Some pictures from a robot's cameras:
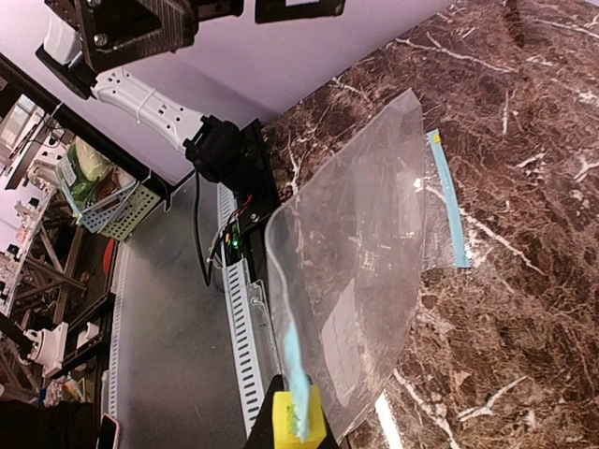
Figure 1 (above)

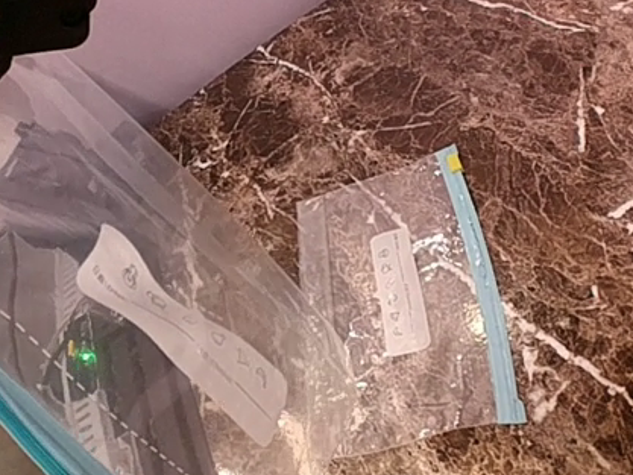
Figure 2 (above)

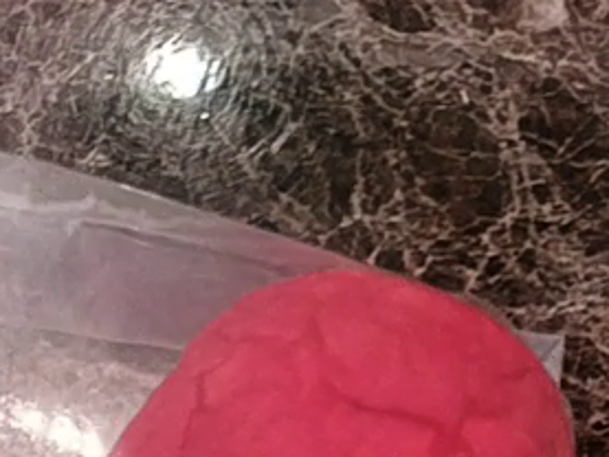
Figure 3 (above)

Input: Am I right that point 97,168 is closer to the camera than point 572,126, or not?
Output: no
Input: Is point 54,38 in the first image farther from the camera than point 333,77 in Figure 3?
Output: yes
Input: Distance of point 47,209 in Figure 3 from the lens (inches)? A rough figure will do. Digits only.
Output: 6
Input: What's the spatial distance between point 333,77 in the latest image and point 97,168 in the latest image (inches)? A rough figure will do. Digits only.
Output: 2
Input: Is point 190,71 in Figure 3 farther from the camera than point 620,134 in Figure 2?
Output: no
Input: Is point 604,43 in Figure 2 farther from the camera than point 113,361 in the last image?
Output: yes
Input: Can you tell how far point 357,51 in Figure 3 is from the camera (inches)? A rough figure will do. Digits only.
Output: 6
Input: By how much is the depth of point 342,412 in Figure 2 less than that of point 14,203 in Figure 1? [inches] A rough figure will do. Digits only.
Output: 96
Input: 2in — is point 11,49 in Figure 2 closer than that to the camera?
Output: no
